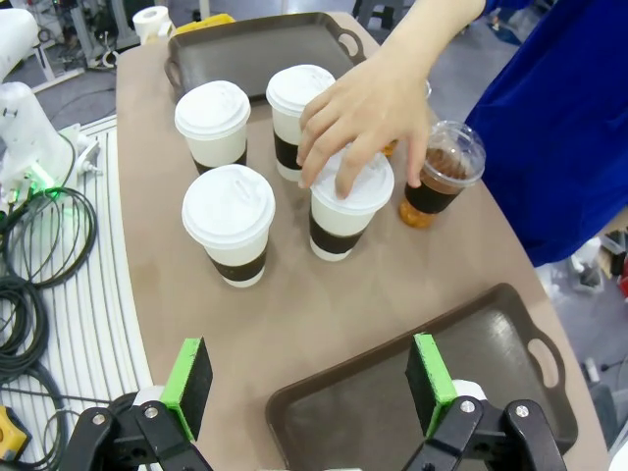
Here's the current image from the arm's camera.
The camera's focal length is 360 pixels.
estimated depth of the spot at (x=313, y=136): 320 millimetres.
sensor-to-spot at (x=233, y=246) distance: 315 millimetres.
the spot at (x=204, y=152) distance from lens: 398 millimetres.
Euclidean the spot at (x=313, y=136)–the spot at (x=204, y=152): 151 millimetres.
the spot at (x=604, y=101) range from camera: 350 millimetres.
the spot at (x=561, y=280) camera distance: 1578 millimetres.
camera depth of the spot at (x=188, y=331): 426 millimetres.
